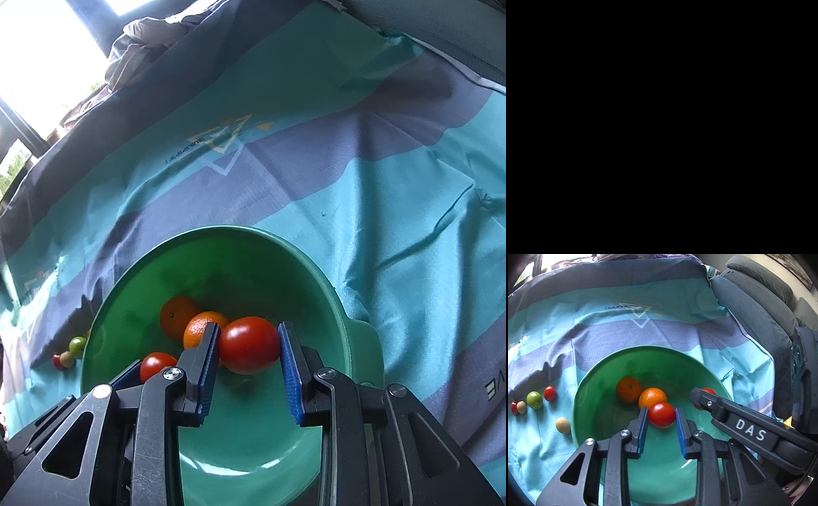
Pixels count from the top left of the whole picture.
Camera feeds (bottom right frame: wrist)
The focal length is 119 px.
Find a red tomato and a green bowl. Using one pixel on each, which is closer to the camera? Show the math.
Red tomato: pixel (662, 415), depth ≈ 11.5 cm
Green bowl: pixel (593, 389), depth ≈ 13.5 cm
Compare the depths: 11.5 < 13.5
Closer to the camera: red tomato
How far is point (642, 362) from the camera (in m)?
0.19
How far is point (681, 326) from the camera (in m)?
0.41
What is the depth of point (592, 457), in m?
0.05
